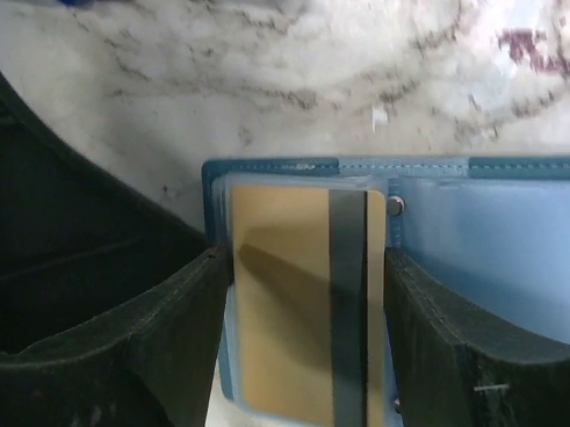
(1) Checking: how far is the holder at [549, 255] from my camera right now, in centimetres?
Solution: 13 centimetres
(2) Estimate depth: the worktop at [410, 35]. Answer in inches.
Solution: 5 inches
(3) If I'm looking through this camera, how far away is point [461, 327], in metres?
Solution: 0.08 metres
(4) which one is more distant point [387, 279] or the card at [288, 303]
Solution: the card at [288, 303]
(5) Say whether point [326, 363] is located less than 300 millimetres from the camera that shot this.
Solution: yes
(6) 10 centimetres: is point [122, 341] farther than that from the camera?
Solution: no
